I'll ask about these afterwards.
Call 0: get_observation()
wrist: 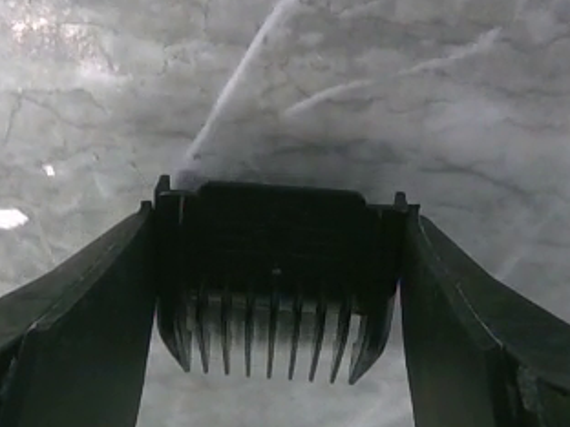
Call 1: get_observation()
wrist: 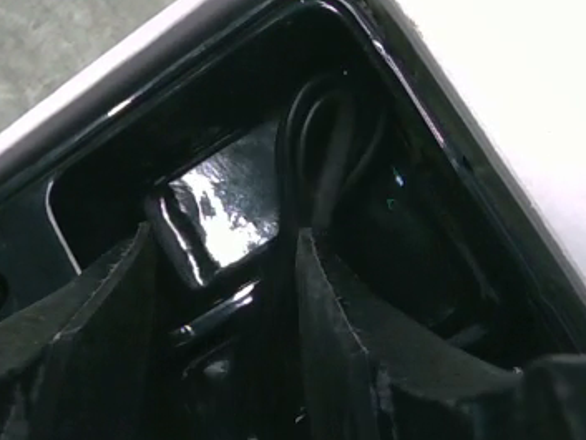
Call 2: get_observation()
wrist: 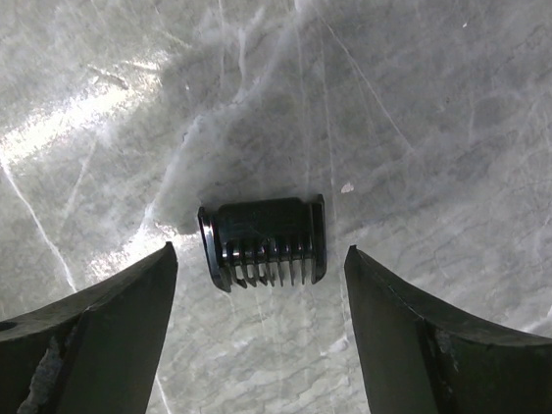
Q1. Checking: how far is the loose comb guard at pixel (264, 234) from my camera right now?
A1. 15.2 cm

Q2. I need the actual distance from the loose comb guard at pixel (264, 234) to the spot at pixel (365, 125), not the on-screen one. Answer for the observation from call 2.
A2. 5.7 cm

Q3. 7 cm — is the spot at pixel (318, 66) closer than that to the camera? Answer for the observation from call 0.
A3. no

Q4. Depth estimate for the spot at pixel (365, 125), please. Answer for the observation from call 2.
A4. 14.4 cm

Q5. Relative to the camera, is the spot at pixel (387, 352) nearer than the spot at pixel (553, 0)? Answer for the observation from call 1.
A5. yes

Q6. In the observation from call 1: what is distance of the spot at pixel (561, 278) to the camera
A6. 14.7 cm

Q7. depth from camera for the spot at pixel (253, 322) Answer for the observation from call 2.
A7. 18.4 cm

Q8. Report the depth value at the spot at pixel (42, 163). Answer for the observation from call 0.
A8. 14.9 cm

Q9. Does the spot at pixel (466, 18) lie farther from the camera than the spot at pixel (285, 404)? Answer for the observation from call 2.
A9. no

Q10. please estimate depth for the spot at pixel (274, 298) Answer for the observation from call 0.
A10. 14.4 cm

